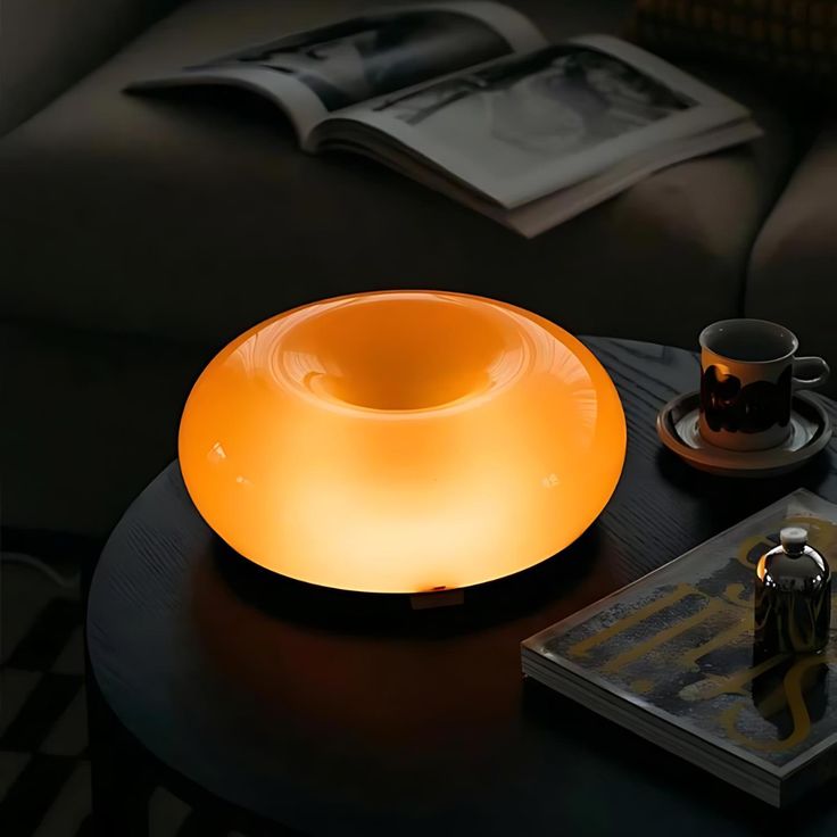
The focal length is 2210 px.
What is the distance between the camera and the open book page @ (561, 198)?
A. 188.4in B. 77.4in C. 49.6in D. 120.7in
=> B
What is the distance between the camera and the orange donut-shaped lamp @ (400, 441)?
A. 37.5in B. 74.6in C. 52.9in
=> C
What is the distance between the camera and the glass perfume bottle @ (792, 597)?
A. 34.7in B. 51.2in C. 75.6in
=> B
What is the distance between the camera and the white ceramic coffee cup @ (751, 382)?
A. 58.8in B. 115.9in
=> A
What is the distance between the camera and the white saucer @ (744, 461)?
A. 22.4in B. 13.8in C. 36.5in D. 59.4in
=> D
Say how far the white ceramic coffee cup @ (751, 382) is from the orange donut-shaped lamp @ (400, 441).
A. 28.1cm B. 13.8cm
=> A
